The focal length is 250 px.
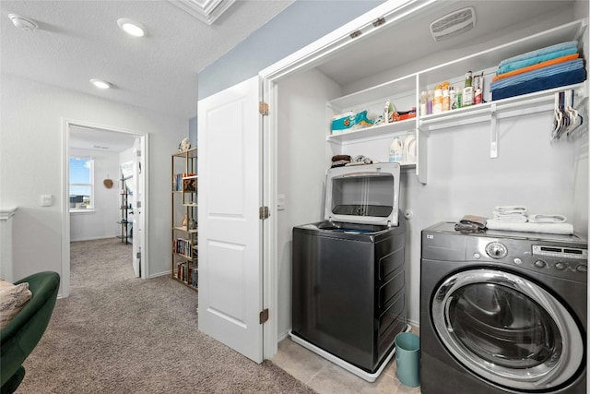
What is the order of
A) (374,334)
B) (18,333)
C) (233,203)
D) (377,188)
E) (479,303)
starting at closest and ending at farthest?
(18,333)
(479,303)
(374,334)
(233,203)
(377,188)

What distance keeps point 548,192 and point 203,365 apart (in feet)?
8.41

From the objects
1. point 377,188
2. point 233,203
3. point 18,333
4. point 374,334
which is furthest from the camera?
point 377,188

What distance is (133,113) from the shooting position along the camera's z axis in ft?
11.3

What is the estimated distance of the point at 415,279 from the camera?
2195 millimetres

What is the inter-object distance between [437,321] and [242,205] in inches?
54.7

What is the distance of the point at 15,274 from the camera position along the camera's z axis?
2576 mm

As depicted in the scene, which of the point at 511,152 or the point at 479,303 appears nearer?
the point at 479,303

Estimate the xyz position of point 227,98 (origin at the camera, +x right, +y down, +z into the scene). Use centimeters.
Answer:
(-53, -77, 193)

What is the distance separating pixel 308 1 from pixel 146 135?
2979 mm

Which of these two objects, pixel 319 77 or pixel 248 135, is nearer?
pixel 248 135

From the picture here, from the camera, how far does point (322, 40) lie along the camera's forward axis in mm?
1438

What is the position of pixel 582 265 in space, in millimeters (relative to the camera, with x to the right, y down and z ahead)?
(1200, 285, 1039)

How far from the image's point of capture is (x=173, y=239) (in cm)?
360

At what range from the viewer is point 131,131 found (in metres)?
3.41

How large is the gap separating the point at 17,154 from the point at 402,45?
3.89 meters

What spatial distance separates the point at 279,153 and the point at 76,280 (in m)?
3.55

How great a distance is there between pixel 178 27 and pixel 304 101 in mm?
1099

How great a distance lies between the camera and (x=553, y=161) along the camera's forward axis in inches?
62.7

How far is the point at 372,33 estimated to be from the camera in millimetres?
1273

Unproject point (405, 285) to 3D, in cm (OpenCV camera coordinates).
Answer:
(94, 75, 211)

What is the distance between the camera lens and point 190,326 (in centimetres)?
224

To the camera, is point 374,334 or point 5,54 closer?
point 374,334
